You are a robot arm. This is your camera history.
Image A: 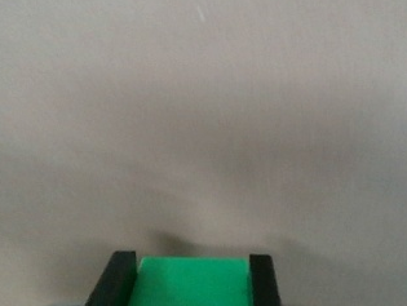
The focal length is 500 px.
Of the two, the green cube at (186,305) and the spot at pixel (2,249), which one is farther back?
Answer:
The spot at pixel (2,249).
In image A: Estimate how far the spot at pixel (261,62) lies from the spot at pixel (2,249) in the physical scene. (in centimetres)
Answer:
Approximately 12 cm.
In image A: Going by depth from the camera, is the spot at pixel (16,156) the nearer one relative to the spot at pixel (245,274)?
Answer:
No.
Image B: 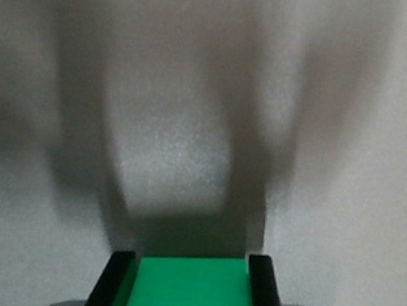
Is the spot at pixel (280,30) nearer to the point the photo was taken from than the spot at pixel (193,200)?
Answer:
Yes.
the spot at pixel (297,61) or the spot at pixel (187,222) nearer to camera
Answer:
The spot at pixel (297,61).
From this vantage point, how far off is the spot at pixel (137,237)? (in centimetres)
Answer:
Approximately 17 cm.
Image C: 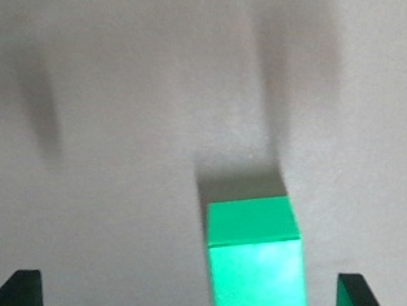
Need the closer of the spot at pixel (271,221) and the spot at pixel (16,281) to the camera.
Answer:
The spot at pixel (16,281).
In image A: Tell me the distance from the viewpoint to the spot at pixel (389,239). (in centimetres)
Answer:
Approximately 19 cm.
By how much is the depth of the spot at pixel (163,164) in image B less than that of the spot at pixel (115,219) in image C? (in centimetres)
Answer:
6 cm.
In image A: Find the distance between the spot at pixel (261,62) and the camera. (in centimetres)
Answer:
Approximately 17 cm.
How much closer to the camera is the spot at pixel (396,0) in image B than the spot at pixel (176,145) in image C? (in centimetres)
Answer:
7 cm.
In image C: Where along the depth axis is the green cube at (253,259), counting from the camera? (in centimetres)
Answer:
Approximately 18 cm.
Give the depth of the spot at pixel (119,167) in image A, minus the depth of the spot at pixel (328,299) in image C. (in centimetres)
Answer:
-4 cm.
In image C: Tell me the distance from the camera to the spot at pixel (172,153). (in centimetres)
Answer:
Approximately 21 cm.
